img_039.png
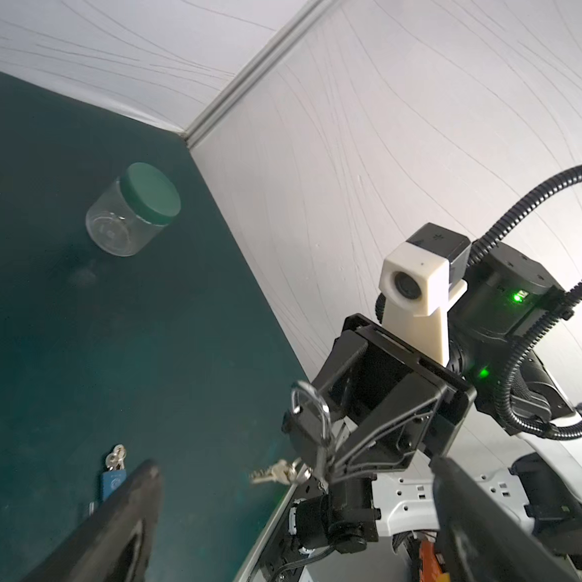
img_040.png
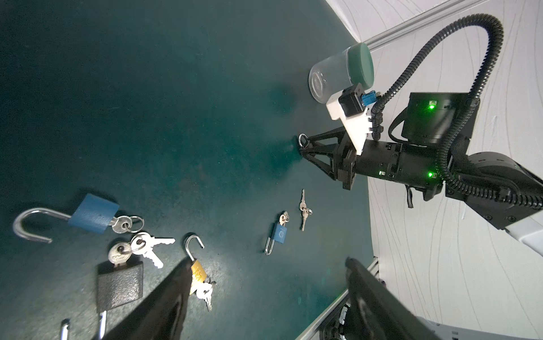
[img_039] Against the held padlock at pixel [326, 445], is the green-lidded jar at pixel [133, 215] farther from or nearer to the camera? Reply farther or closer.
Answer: farther
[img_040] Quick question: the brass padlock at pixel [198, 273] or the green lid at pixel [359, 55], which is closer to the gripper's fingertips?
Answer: the brass padlock
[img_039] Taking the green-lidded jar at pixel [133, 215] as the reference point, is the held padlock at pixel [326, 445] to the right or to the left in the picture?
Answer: right
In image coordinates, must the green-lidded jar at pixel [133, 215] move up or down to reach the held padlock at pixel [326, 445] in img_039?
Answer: down
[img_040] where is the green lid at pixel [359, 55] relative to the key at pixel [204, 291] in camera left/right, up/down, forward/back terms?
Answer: right by 23.6 centimeters, up by 31.6 centimeters, forward by 12.1 centimeters
